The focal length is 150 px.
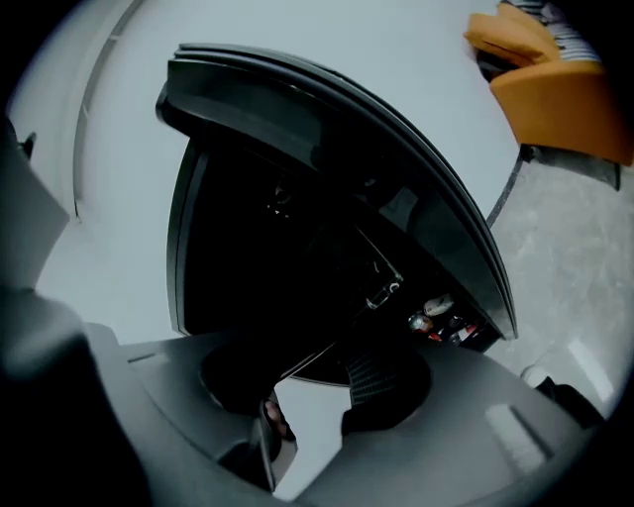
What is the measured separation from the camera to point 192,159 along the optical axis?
0.317 ft

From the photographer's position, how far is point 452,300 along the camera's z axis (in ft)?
1.47

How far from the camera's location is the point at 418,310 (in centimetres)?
51.7

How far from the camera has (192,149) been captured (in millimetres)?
90

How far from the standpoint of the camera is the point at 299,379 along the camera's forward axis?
10.54 inches

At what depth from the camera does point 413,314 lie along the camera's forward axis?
51.1cm

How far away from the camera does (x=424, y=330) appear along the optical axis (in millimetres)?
465

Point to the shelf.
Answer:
(297, 287)
